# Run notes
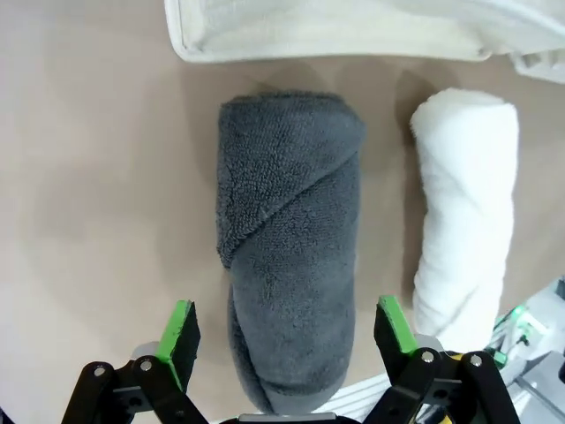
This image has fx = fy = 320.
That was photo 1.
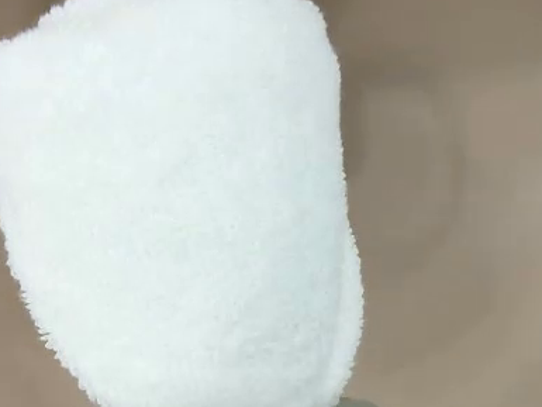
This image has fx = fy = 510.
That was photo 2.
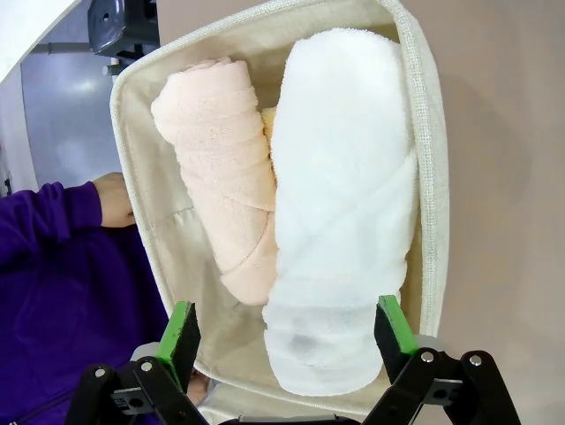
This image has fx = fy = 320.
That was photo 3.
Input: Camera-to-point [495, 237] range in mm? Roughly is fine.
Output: 236 mm.
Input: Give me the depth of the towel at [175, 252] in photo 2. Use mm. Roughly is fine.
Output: 78 mm.
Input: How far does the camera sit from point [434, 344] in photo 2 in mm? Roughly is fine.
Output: 250 mm.
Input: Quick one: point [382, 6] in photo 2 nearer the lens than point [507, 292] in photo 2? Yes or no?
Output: Yes.
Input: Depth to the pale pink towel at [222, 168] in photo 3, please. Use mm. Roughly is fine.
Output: 211 mm.
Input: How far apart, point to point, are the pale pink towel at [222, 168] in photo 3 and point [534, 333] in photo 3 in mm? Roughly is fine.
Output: 333 mm.
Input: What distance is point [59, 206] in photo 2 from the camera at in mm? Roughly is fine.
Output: 75 mm.
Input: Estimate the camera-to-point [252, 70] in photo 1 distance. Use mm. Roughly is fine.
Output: 197 mm.
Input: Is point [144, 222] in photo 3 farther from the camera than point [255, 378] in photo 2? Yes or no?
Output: Yes.
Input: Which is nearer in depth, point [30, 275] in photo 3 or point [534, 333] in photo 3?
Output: Point [534, 333] in photo 3.
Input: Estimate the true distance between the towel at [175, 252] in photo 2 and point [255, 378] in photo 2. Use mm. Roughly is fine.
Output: 27 mm.
